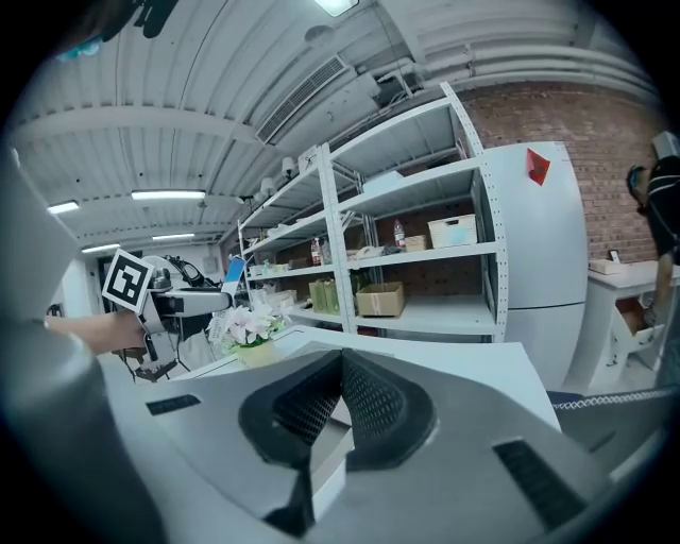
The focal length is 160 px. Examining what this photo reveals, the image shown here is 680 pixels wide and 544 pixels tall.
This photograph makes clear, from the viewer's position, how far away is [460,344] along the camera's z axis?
34.4 centimetres

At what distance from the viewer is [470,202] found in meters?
1.044

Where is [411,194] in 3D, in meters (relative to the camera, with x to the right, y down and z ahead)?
(0.472, -0.515, 0.966)

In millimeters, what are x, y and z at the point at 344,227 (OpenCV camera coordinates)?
(27, -332, 1186)

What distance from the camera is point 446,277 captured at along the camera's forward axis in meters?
1.270

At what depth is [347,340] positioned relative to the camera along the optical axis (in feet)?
1.649

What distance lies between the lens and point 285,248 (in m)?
2.558

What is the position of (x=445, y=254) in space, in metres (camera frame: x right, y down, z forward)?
(0.529, -0.088, 0.728)

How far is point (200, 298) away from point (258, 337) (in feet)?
0.790

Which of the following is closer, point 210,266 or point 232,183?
point 232,183

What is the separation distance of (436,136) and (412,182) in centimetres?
60.5

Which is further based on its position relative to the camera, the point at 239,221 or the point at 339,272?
the point at 239,221

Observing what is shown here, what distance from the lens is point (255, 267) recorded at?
215.2 cm

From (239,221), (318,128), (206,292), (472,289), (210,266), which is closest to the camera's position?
(206,292)

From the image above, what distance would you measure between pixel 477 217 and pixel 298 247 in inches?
88.21

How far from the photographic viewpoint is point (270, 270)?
1.934 meters

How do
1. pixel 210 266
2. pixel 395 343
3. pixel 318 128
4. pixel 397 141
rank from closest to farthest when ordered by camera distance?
pixel 395 343, pixel 397 141, pixel 318 128, pixel 210 266

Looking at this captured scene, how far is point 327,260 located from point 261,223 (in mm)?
1608

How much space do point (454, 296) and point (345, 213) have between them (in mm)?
1126

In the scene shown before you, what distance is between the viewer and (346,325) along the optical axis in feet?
3.887

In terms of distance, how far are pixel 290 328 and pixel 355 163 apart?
1.333 metres

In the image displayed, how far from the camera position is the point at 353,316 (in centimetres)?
116.1

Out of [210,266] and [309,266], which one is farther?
[210,266]
